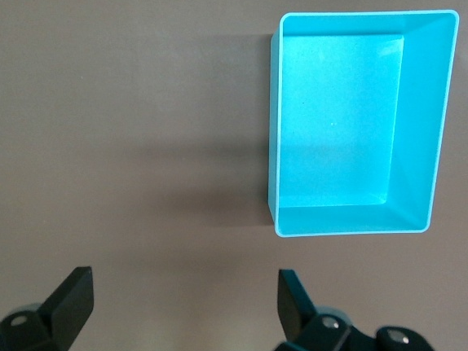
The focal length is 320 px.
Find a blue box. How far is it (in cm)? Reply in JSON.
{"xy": [359, 80], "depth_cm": 52.8}
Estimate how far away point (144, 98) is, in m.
0.530
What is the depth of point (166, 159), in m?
0.553
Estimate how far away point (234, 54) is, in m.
0.517
